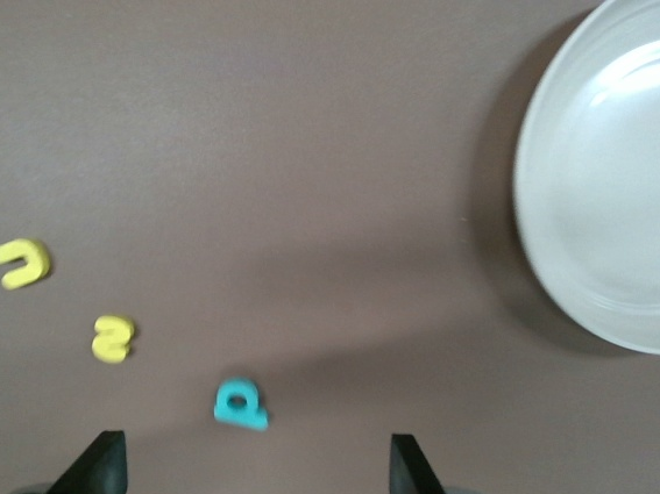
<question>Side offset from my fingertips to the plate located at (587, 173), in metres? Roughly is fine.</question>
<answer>0.17 m to the right.</answer>
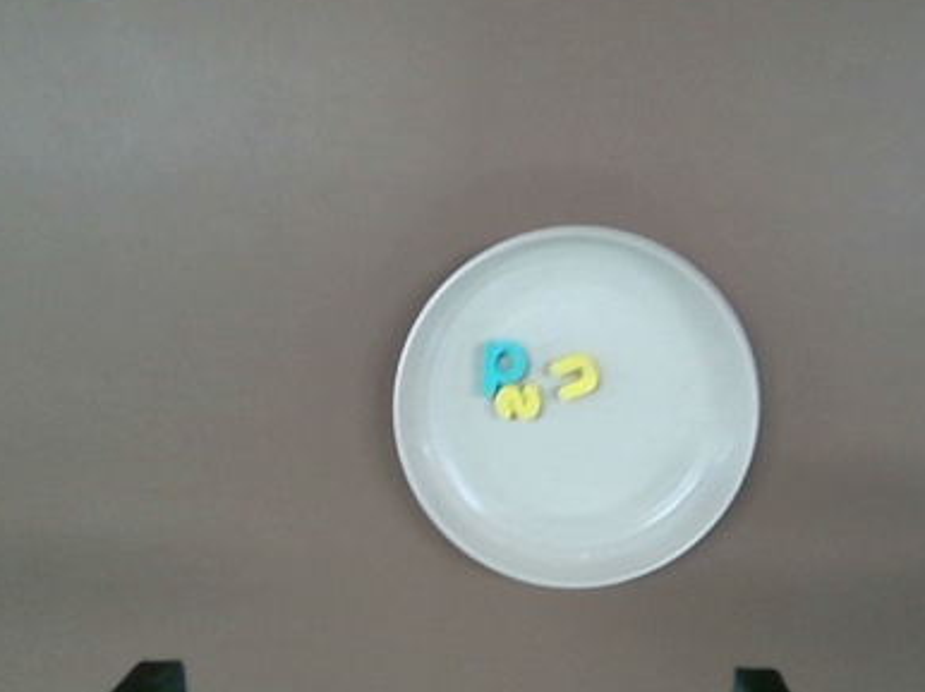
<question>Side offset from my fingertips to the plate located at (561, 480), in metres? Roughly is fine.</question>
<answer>0.03 m to the right.</answer>
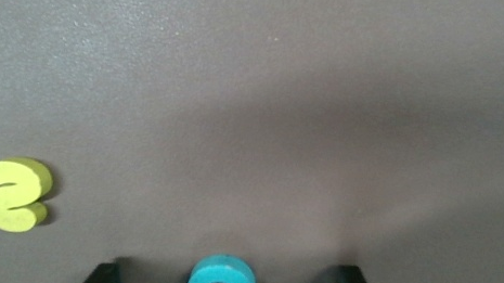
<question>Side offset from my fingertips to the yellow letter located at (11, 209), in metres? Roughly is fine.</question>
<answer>0.07 m to the left.</answer>
